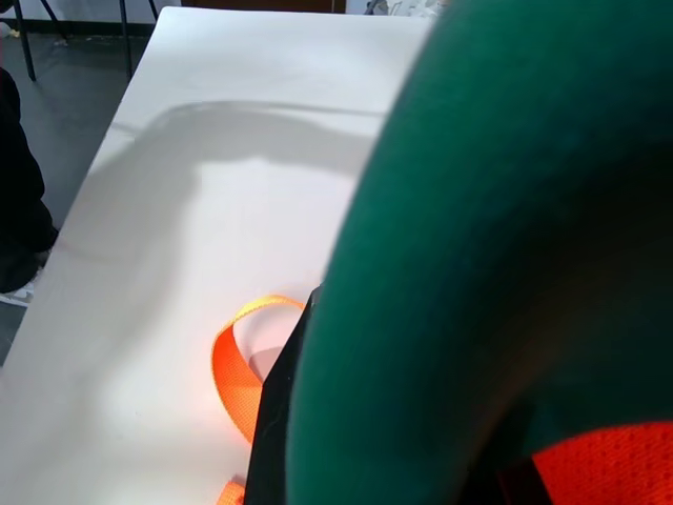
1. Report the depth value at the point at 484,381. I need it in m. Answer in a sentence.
The point at 484,381 is at a depth of 0.06 meters.
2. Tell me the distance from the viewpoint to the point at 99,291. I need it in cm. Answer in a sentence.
The depth of the point at 99,291 is 24 centimeters.
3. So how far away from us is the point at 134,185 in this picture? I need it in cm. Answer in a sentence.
The estimated depth of the point at 134,185 from the camera is 30 centimeters.
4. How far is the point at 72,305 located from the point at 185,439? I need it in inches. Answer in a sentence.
From the point at 72,305 to the point at 185,439 it is 4 inches.
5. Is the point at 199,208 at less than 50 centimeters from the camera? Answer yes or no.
yes
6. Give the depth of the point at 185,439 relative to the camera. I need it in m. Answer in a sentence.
The point at 185,439 lies at roughly 0.19 meters from the camera.
